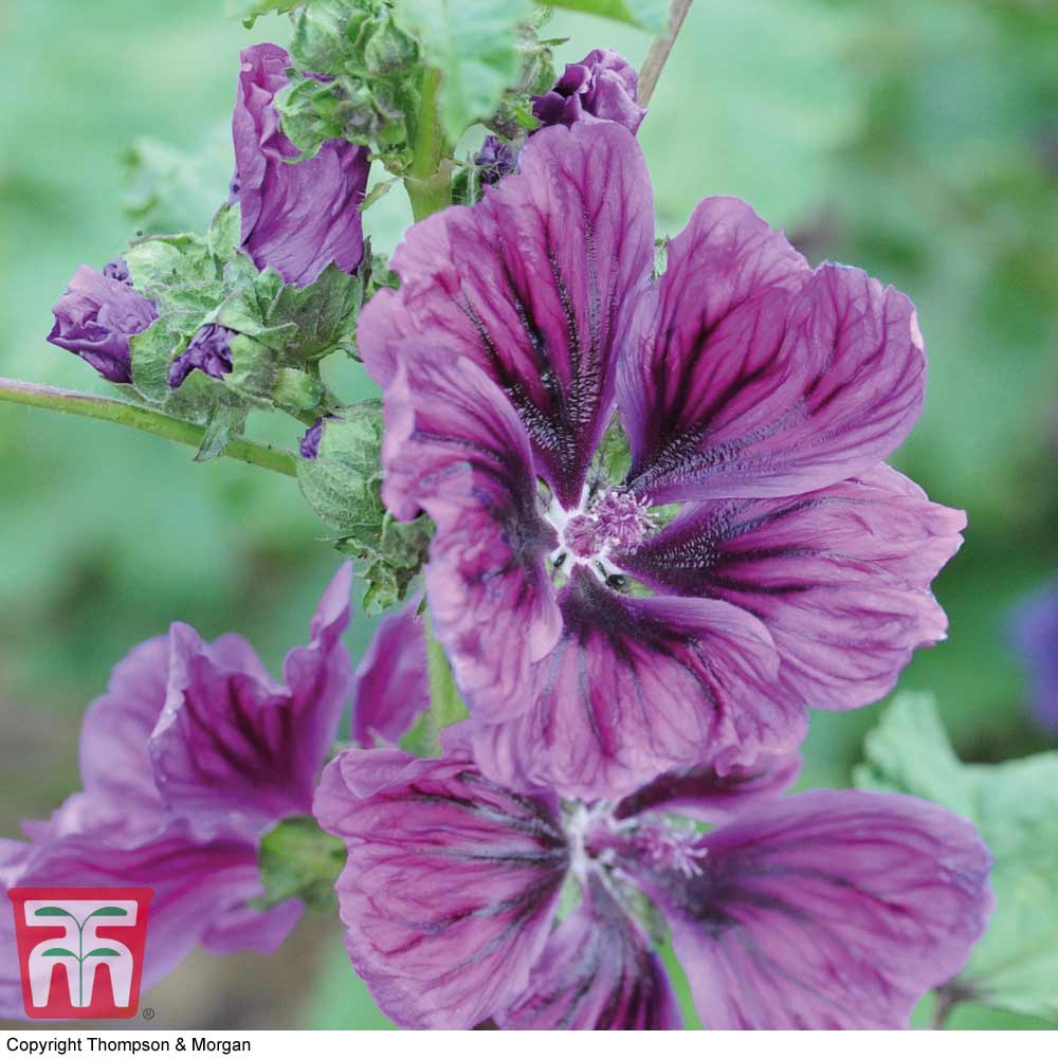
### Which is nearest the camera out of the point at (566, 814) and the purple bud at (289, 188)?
The purple bud at (289, 188)

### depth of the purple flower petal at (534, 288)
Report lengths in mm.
201 millimeters

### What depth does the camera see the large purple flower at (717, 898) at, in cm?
23 centimeters

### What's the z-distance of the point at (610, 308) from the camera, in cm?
21 centimeters

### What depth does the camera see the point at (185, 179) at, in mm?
286 millimeters

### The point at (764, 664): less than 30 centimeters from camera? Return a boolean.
True

